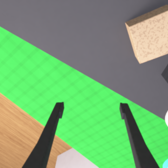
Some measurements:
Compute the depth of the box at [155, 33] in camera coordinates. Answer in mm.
About 220 mm.
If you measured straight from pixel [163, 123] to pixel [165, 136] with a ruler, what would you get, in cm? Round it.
They're about 4 cm apart.
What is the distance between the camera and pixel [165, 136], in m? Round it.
About 0.37 m from the camera.
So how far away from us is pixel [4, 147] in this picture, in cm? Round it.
I'd say 169 cm.
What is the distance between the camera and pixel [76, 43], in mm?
Its depth is about 268 mm.
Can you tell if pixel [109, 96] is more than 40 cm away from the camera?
No
